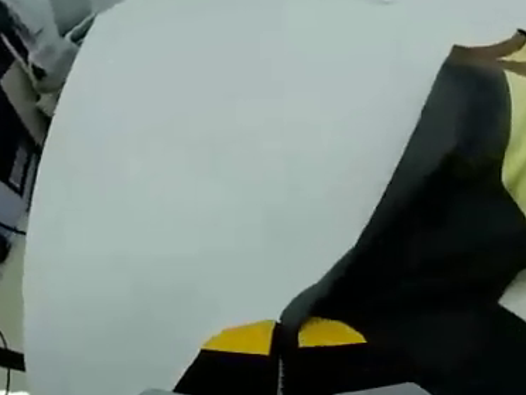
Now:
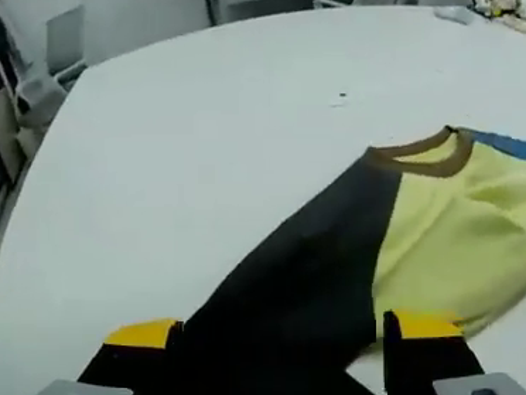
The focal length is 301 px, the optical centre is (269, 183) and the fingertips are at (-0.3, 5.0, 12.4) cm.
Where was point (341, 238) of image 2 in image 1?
[475, 143]
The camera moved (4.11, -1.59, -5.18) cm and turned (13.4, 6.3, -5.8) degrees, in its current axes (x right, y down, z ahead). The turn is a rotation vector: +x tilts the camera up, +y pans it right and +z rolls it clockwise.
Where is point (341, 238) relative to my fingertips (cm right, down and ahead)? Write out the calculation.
In image 1: (475, 143)
Lens distortion: too large to triangulate
Depth by eye ≈ 21.6 cm
Right of the camera = (x - centre x) * depth / focal length = (341 - 269) * 21.6 / 301 = 5.2 cm
Down from the camera = (y - centre y) * depth / focal length = (238 - 183) * 21.6 / 301 = 3.9 cm
Offset = (right, down, depth) - fingertips = (5.2, 3.9, 21.6) - (-0.3, 5.0, 12.4) = (5.5, -1.1, 9.2) cm
Between the fingers? no
